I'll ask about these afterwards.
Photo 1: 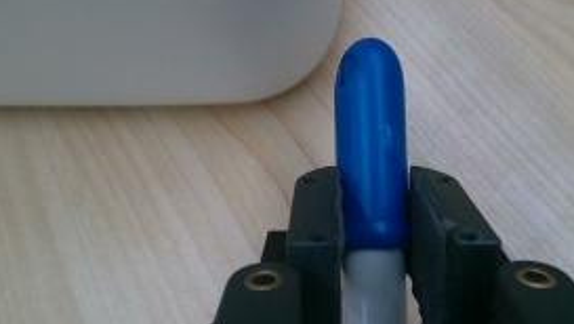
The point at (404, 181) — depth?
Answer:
9.6 centimeters
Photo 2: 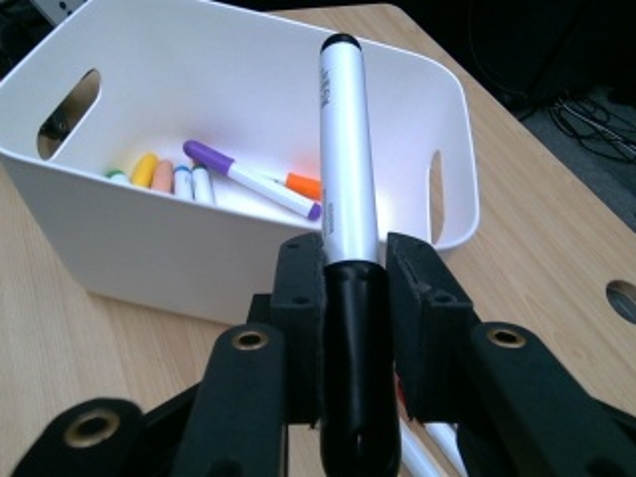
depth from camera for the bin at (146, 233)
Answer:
22.7 centimeters
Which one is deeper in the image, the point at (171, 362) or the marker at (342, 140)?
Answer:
the point at (171, 362)
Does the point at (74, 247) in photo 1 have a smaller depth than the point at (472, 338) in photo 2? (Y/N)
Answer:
N
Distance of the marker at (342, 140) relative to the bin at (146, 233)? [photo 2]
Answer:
13.1 centimeters
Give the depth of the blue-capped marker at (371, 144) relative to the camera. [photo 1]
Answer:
9.6 centimeters
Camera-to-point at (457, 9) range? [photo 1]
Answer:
16.3 centimeters
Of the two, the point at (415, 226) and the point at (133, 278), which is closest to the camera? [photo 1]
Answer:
the point at (415, 226)
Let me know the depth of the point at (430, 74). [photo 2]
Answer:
31.1 centimeters
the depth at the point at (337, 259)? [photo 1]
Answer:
7.3 centimeters
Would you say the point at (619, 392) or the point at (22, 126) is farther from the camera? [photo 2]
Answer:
the point at (619, 392)
